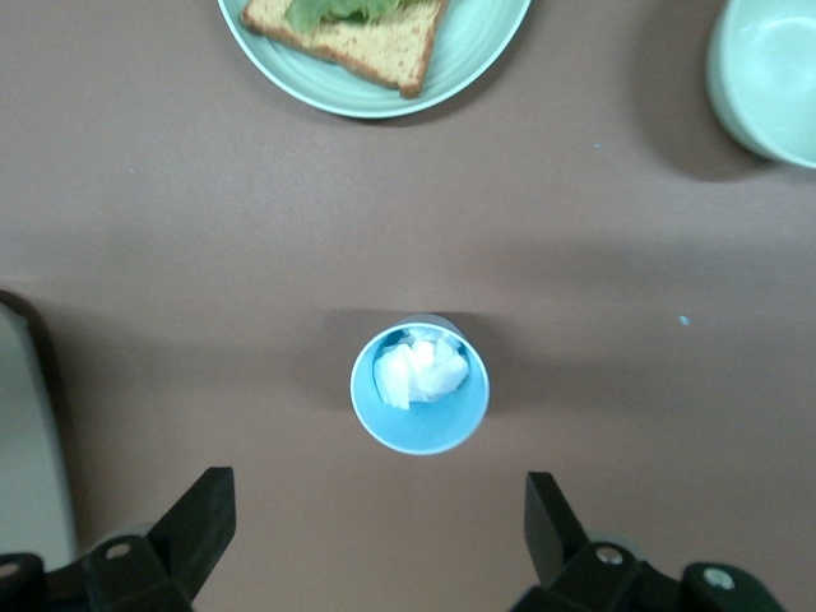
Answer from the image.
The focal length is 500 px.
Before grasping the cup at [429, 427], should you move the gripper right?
yes
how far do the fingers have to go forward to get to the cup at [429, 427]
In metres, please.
0.139
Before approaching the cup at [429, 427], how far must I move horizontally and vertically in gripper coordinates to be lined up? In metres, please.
right: 0.021, then down: 0.022
